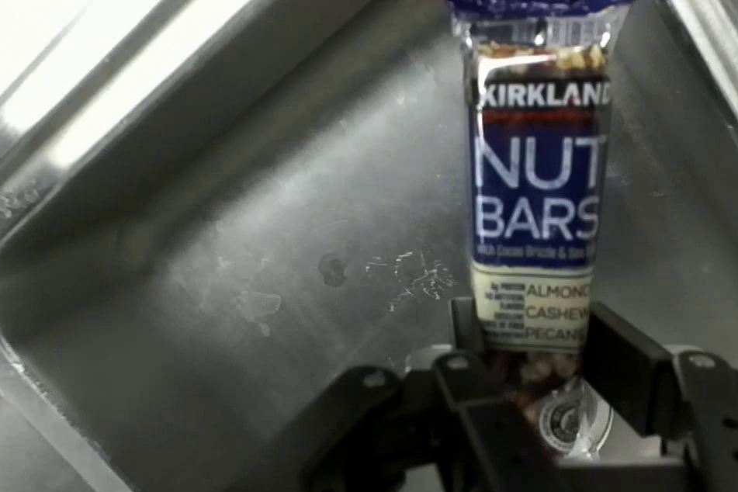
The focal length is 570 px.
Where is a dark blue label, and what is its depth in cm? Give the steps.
Location: (537, 150)
Opposite edges: (539, 103), (539, 267)
Apparent size = 267 − 103 = 164 px
Real size ≈ 3.8 cm
Distance = focal length × real size ÷ apparent size = 570 × 3.8 ÷ 164 = 13.2 cm
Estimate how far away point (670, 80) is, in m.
0.311
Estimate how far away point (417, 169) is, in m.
0.364
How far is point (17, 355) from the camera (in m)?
0.313
